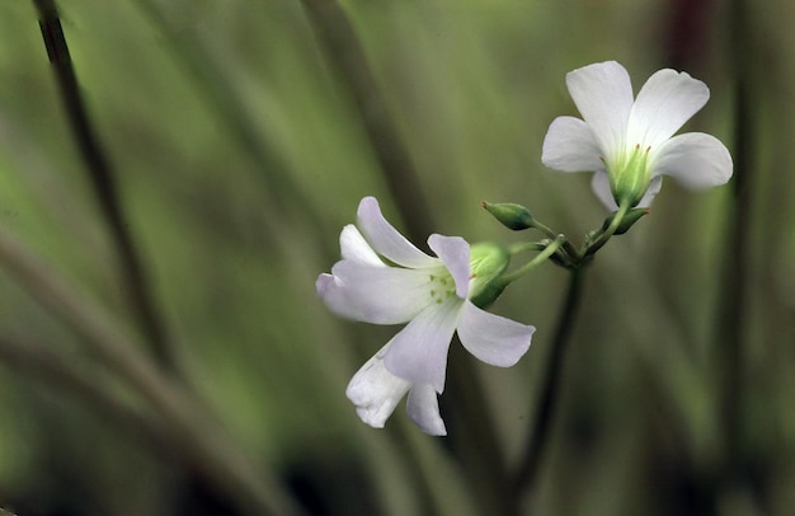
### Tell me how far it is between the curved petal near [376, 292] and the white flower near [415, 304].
0.004 m

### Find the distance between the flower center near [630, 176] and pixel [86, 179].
0.056 m

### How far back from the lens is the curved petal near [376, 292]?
0.069 m

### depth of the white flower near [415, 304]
0.071 m

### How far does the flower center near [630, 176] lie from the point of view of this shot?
0.075 m

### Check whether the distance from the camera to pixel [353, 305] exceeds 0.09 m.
no

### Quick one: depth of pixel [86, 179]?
0.100 m

